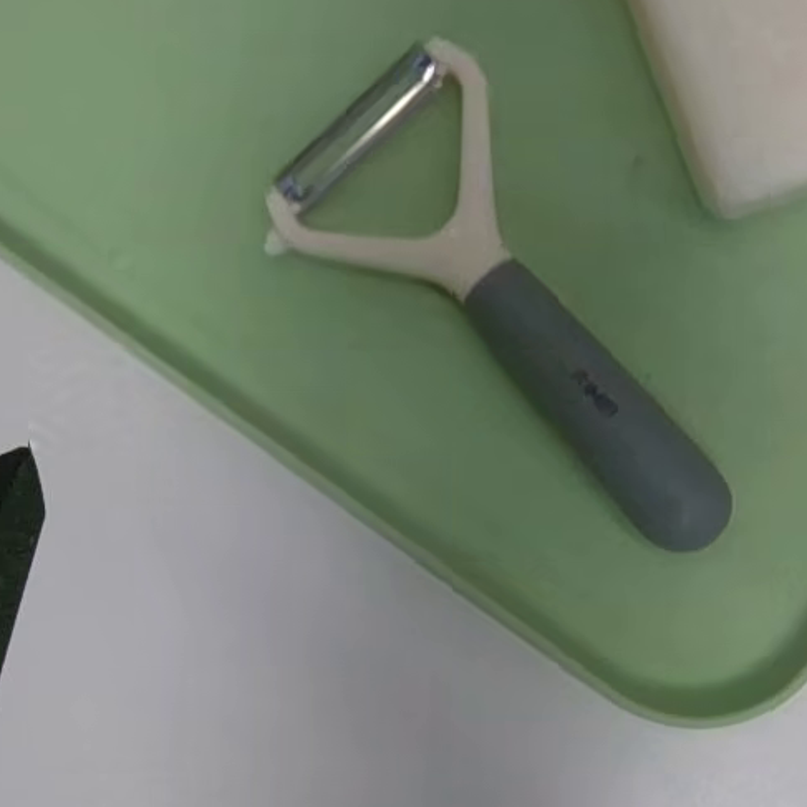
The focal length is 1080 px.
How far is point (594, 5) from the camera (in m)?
0.276
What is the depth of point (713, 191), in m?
0.255
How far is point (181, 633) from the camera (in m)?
0.304
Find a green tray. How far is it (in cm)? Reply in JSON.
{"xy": [85, 72], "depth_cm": 30.1}
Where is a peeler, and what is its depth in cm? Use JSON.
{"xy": [652, 469], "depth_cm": 25.8}
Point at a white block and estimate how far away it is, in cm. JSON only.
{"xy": [791, 19], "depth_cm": 24.4}
